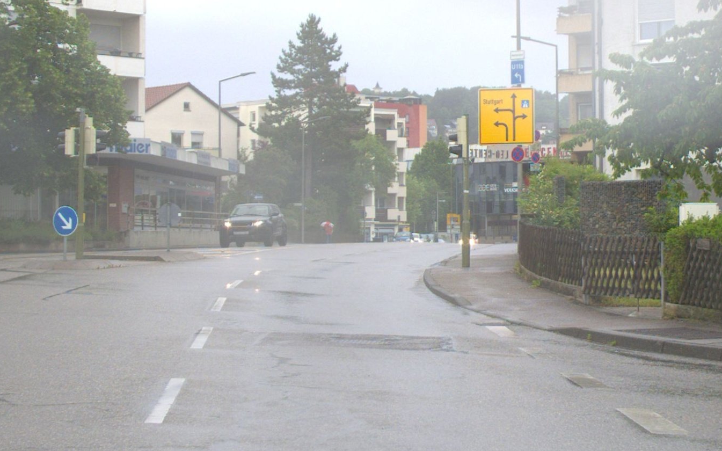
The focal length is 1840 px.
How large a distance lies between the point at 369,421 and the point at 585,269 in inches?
558

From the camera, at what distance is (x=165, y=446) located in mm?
10958

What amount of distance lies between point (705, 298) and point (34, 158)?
44471mm

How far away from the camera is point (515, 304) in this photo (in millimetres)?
24979

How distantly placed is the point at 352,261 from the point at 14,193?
1056 inches

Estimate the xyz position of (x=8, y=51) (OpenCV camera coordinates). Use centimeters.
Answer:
(-1174, -578, 6165)

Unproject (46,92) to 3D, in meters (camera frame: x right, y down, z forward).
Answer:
(-10.28, -4.33, 60.47)

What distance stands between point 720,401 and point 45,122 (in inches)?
1961

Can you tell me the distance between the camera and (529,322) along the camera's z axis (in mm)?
22924

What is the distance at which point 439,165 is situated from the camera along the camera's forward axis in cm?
4861

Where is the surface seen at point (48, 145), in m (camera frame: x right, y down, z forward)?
(-10.61, -2.69, 62.69)

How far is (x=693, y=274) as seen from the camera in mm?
21732

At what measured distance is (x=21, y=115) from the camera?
198 feet

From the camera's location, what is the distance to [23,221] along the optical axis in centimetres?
6202

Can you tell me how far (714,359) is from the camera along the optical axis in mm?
18131

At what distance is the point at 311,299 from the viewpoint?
26.2m

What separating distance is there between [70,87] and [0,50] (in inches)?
103

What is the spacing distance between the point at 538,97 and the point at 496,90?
45.4 inches
